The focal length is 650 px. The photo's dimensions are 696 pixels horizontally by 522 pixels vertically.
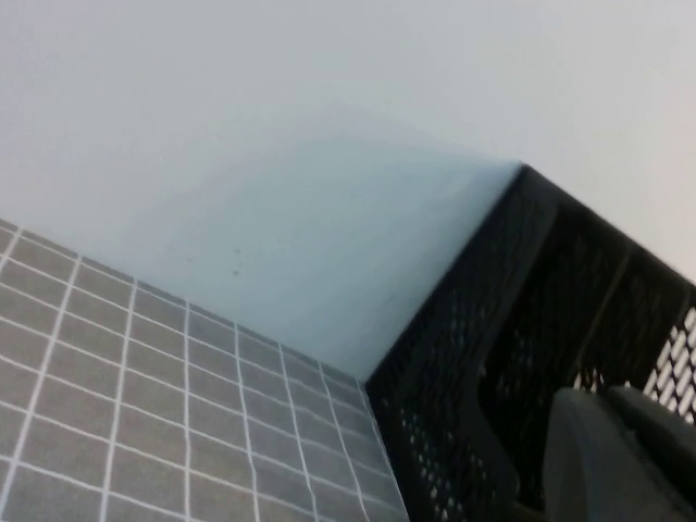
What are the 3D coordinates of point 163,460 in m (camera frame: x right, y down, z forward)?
(-0.109, 0.116, 0.401)

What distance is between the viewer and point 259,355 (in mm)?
593

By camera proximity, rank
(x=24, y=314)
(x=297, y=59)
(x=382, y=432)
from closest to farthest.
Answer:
(x=24, y=314), (x=297, y=59), (x=382, y=432)

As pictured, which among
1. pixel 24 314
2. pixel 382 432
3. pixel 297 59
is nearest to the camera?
pixel 24 314

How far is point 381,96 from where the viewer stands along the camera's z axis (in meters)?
0.546

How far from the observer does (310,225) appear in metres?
0.590

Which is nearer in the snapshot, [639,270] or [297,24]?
[297,24]

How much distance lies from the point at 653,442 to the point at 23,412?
1.176 ft

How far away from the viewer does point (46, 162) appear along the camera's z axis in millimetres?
516

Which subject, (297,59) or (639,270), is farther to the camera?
(639,270)

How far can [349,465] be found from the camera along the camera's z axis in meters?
0.523

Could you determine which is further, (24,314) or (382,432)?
(382,432)

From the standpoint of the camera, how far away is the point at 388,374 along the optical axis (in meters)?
0.649

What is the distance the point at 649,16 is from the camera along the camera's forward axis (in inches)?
22.11

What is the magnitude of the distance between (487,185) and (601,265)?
5.34 inches

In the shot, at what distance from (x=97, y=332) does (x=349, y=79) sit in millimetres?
276

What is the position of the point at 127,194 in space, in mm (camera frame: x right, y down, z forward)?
(-177, -63, 541)

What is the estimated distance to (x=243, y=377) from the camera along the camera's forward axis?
1.779 ft

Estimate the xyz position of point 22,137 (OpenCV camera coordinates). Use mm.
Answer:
(-244, -101, 503)

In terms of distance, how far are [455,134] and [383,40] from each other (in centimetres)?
10.5

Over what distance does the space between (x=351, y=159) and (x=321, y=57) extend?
9.0cm

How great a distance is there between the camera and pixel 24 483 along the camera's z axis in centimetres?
32.8

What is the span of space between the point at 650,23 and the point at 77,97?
18.64 inches
